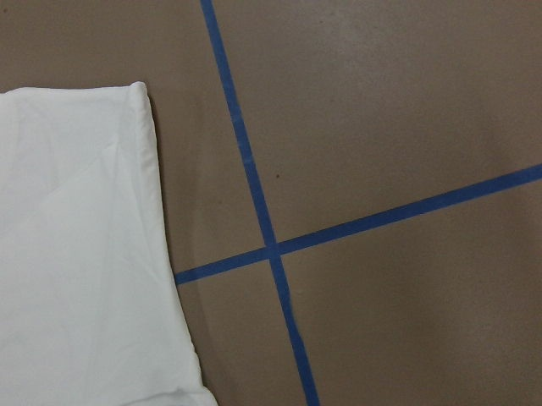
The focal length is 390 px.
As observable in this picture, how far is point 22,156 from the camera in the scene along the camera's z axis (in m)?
0.390

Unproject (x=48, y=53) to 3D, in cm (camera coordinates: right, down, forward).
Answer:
(-22.6, -15.0, 39.4)

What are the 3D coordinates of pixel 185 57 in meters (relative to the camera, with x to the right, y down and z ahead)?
(-0.078, -0.131, 0.353)

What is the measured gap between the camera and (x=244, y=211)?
0.327 metres

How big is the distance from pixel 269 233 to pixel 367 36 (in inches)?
6.93

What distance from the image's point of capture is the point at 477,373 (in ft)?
0.900

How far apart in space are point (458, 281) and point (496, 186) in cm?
7.3

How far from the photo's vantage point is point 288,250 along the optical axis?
12.41 inches

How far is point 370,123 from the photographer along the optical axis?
30.6cm

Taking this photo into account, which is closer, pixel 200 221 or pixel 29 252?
pixel 200 221

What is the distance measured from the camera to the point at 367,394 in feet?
0.957

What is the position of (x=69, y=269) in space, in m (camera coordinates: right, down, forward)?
(-0.187, 0.063, 0.361)

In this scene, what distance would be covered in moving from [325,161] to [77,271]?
0.805ft

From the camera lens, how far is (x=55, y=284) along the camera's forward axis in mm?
365

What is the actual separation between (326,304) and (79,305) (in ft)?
0.734

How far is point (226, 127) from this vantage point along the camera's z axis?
337mm

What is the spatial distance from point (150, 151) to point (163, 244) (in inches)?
3.16

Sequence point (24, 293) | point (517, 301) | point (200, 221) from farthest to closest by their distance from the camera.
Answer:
point (24, 293) > point (200, 221) > point (517, 301)

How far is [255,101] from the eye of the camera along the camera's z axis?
1.090ft

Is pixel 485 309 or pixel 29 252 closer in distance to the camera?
pixel 485 309

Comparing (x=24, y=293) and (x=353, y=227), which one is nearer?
(x=353, y=227)

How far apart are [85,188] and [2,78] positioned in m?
0.165

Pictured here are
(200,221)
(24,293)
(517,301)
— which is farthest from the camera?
(24,293)
